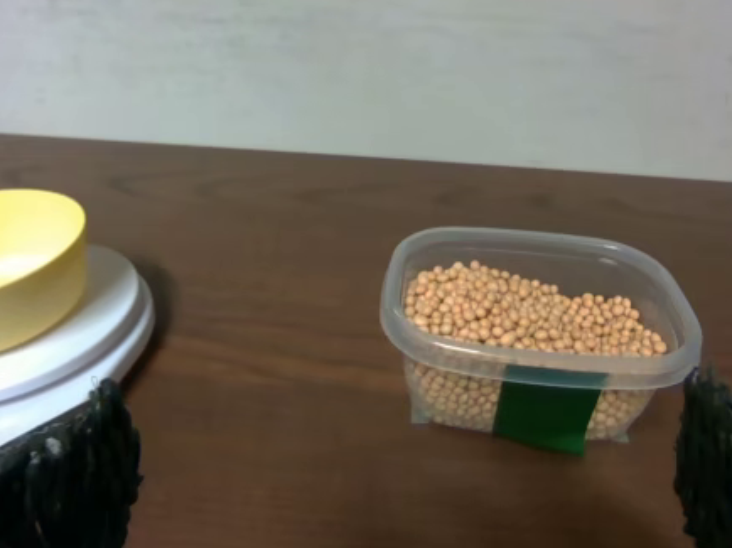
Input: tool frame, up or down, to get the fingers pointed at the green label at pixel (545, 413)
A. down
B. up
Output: A
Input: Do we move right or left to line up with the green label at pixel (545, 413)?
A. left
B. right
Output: B
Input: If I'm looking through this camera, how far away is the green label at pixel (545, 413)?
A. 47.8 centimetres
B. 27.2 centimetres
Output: B
